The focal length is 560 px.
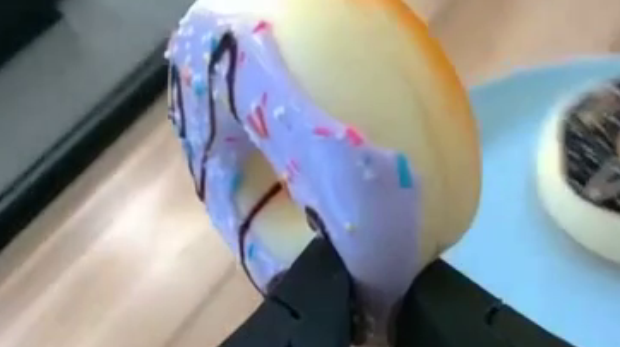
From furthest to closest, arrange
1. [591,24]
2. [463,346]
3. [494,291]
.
[591,24], [494,291], [463,346]

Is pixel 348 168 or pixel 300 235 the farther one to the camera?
pixel 300 235

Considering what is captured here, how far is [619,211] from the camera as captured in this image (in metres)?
0.186

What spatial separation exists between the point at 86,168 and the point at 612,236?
0.948 ft

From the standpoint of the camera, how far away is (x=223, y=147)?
12.3cm

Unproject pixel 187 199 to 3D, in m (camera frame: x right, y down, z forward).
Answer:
(-0.066, 0.014, 0.303)

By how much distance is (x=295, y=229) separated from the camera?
0.399 feet

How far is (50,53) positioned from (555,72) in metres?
2.383

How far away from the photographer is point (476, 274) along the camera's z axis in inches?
8.55

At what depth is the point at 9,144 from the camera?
1.946 metres

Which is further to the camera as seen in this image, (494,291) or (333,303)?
(494,291)

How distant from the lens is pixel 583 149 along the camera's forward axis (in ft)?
0.675

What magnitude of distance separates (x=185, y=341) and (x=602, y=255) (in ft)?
0.567

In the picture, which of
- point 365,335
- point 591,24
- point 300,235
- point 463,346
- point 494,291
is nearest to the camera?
point 463,346

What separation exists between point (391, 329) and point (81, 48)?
2390mm

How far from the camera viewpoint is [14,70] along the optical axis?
7.469 feet

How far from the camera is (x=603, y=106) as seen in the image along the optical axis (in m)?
0.213

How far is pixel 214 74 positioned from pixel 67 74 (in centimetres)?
225.0

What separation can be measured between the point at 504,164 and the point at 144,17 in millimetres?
2204

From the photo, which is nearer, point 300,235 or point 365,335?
point 365,335

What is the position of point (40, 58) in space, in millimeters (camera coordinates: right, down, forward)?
(-1101, -470, 2270)

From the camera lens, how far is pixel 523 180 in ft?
0.779

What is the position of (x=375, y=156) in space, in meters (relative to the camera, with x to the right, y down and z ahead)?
(0.009, -0.002, 0.076)
